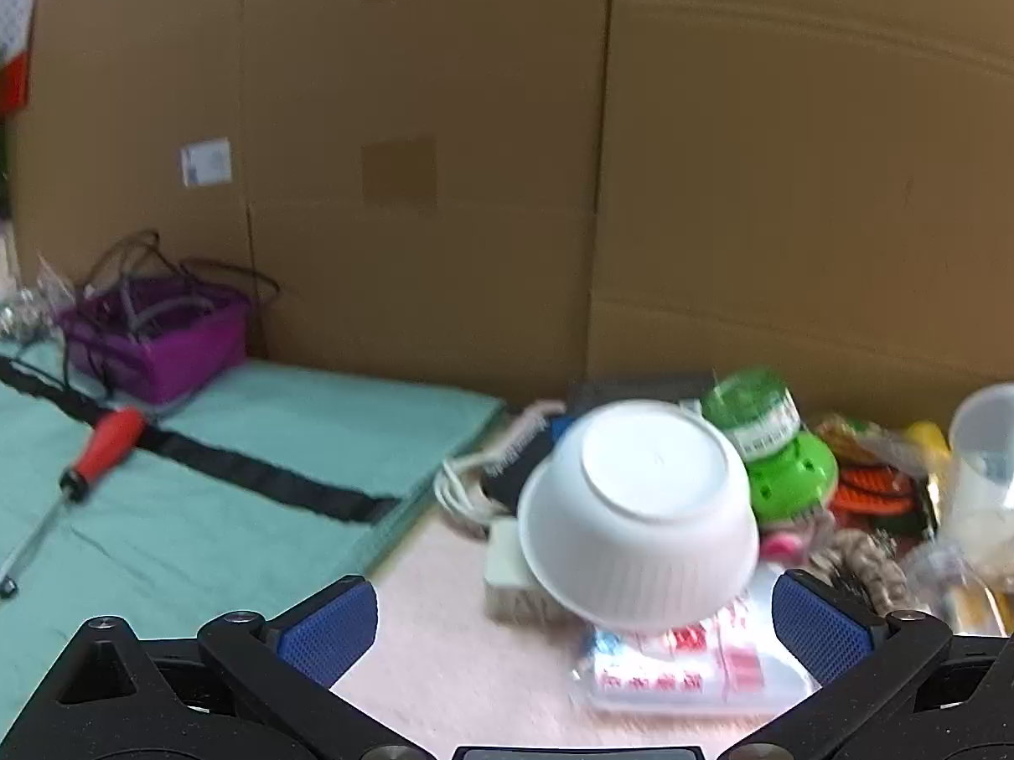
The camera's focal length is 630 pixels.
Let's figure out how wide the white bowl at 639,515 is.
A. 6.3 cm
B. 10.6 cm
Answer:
B
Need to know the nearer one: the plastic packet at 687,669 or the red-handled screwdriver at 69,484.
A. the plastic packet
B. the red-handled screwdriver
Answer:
A
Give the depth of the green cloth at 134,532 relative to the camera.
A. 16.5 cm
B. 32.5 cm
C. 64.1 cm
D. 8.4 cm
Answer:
B
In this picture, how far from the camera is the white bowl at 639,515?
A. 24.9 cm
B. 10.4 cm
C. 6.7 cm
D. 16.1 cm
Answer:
A
